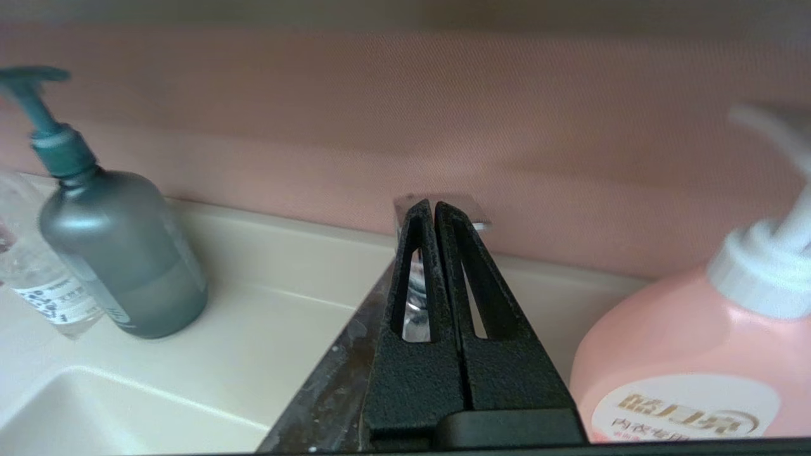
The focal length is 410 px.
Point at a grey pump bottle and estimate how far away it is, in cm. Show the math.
Position in the image: (120, 253)
Edges: (42, 237), (126, 172)
Apparent span = sqrt((126 - 42)**2 + (237 - 172)**2) = 106 px
Physical span ~ 7.1 cm
Depth = focal length * physical span / apparent span = 410 * 7.1 / 106 = 27.5 cm
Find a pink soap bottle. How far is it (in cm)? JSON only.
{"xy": [683, 354], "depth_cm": 17.5}
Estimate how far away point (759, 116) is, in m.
0.145
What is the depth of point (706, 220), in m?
0.232
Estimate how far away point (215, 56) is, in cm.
26.9
